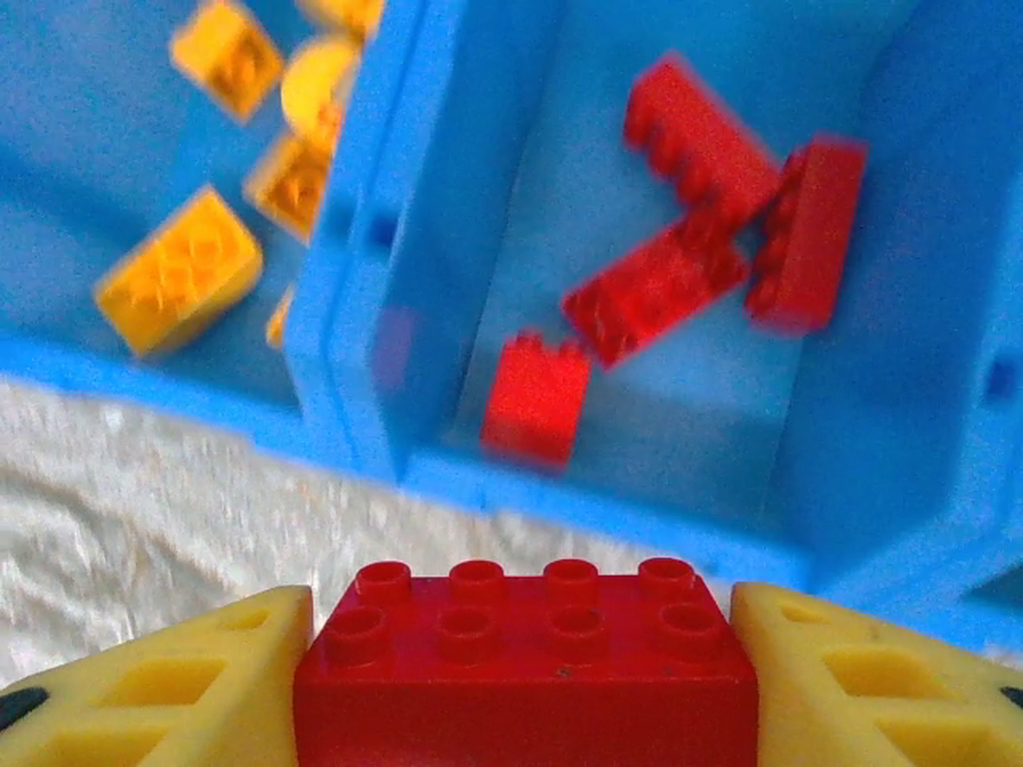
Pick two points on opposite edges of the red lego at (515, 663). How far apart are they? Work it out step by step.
Actual size ≈ 5.7 cm
Edge pixels: (302, 663), (748, 663)
Size in pixels = 748 - 302 = 446 px
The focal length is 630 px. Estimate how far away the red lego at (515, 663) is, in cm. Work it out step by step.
Depth = focal length * actual size / size in pixels = 630 * 5.7 / 446 = 8.1 cm
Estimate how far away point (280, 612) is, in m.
0.083
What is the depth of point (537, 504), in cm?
19.5
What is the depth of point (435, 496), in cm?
19.9
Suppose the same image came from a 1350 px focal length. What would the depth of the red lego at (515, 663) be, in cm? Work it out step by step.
Depth = focal length * actual size / size in pixels = 1350 * 5.7 / 446 = 17.3 cm
